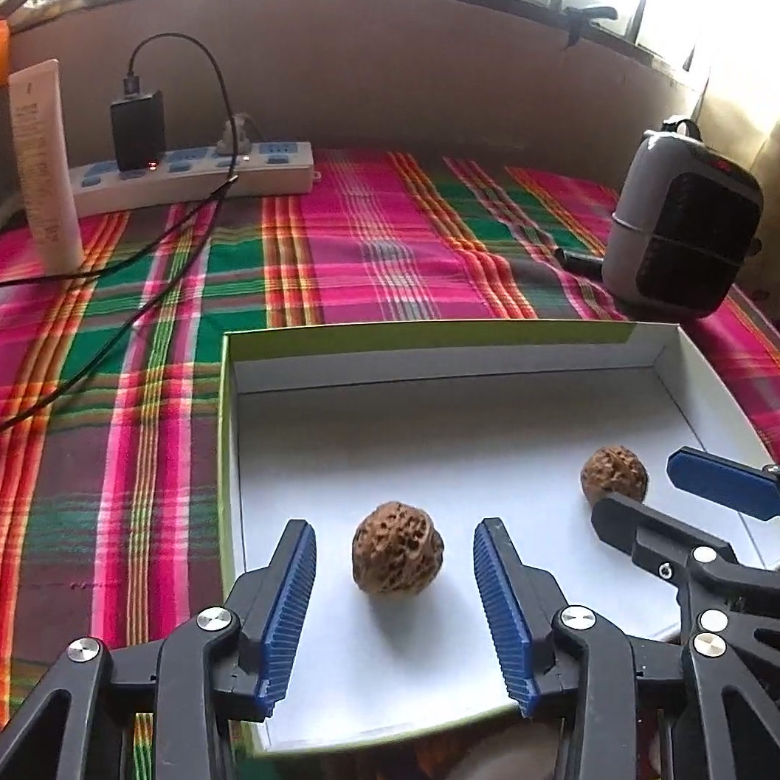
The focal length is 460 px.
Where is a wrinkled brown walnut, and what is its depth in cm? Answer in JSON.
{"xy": [395, 541], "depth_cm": 13.1}
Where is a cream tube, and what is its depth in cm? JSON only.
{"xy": [39, 171], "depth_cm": 18.1}
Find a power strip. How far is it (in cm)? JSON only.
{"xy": [273, 168], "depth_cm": 31.2}
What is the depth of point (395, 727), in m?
0.116
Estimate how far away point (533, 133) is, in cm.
48.7
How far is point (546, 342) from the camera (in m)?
0.211
